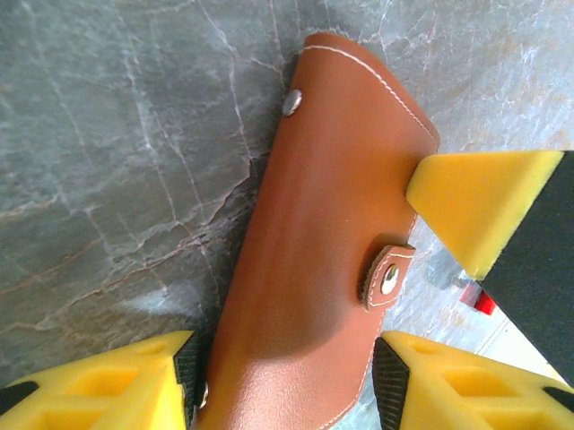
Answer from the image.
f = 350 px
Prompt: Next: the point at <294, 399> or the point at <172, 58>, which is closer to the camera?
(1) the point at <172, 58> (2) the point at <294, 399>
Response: 1

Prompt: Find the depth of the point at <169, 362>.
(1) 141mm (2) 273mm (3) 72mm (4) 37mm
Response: 3

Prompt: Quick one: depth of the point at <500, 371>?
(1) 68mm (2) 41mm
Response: 1

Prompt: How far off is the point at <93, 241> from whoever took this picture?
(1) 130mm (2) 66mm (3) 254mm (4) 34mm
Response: 2

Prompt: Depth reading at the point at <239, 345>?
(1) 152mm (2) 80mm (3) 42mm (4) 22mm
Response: 2

